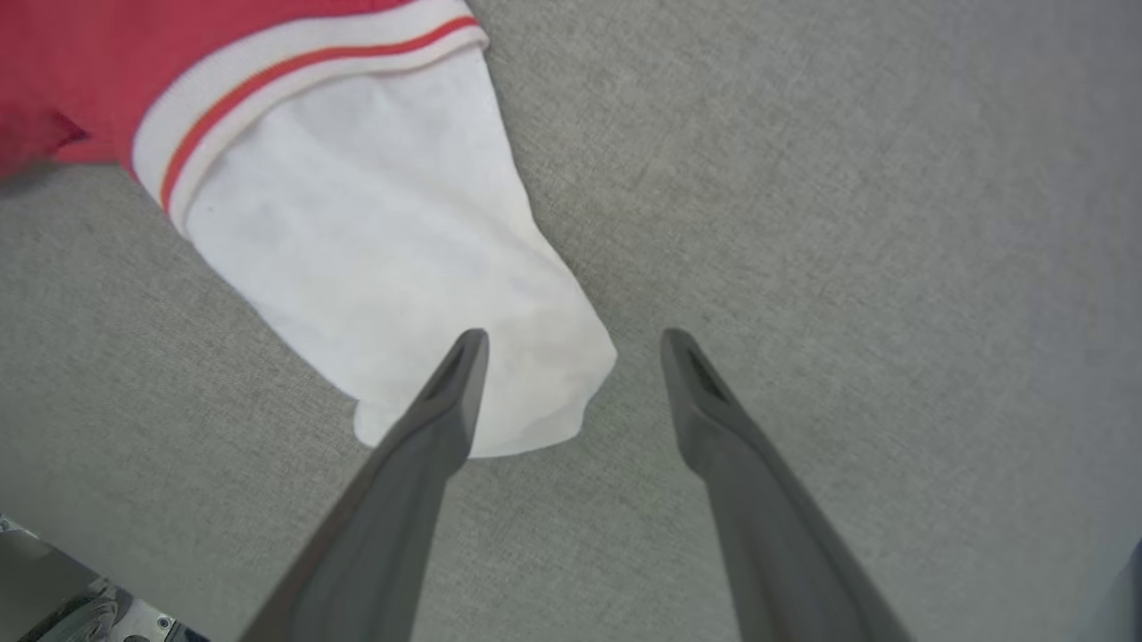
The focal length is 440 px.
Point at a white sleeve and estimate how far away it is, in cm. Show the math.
Pixel: (362, 226)
Opposite edges: (280, 335), (533, 221)
Size in pixels = sqrt((533 - 280)**2 + (335 - 221)**2) = 277 px
Actual size ~ 8.9 cm
Distance = focal length * actual size / size in pixels = 440 * 8.9 / 277 = 14.1 cm
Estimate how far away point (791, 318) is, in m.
0.153
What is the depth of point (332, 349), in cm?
13.9
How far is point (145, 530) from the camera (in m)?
0.153
